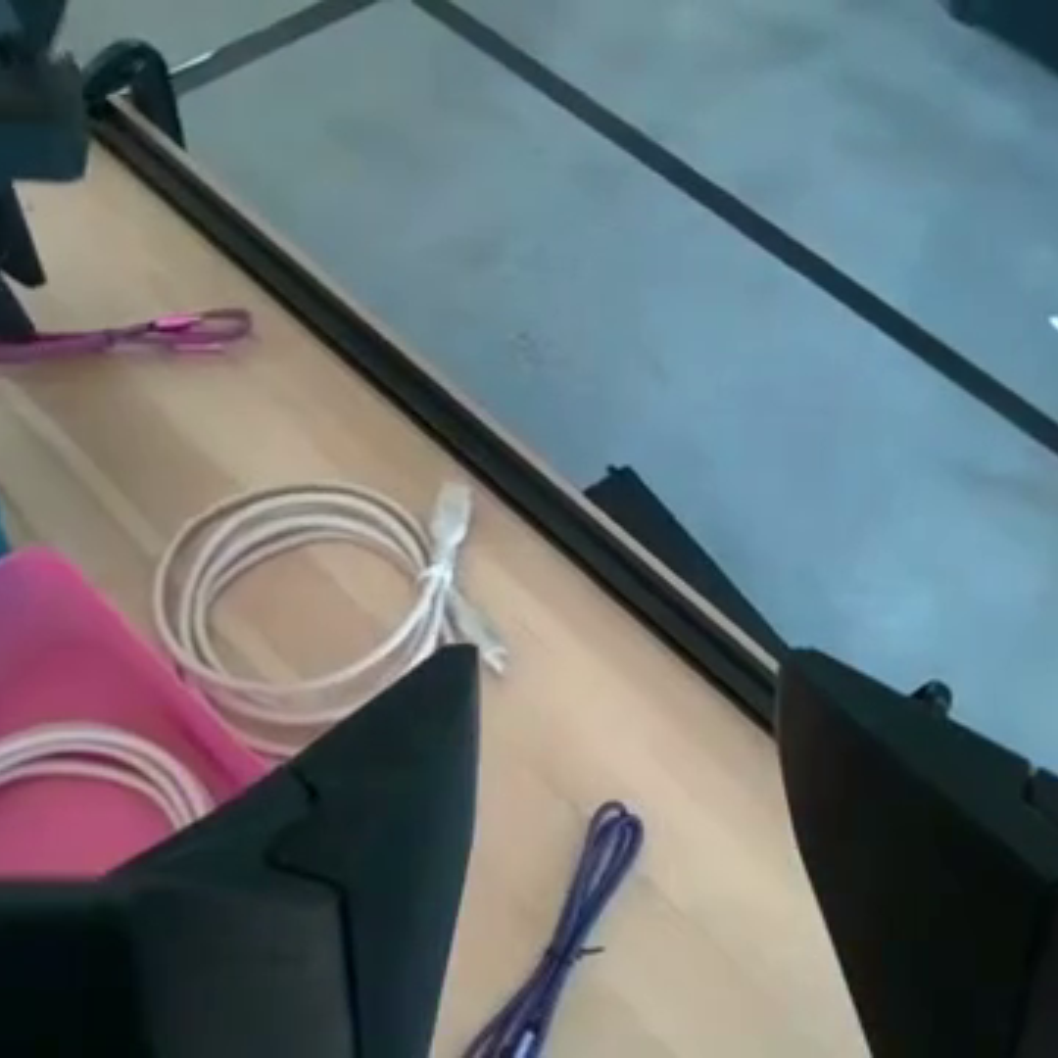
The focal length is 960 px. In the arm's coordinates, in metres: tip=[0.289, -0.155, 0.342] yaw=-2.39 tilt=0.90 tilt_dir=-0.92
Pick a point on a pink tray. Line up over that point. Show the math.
Pink tray: at (19, 650)
Going straight down, the gripper lands at: (470, 982)
Offset right in the image ≈ -0.219 m
Offset up in the image ≈ 0.136 m
Image right, in the arm's axes = (cos(yaw), sin(yaw)) = (cos(-2.39), sin(-2.39)) = (-0.731, -0.683)
Image up, in the arm's axes = (-sin(yaw), cos(yaw)) = (0.683, -0.731)
Move = offset right * image right + offset up * image up = -0.219 * (-0.731, -0.683) + 0.136 * (0.683, -0.731) = (0.253, 0.050) m
New position = tip + move = (0.289, -0.155) + (0.253, 0.050) = (0.542, -0.105) m
Distance to move = sqrt(0.253^2 + 0.050^2) = 0.258 m
Already lined up (within 0.02 m)? 0.258 >= 0.02, so no
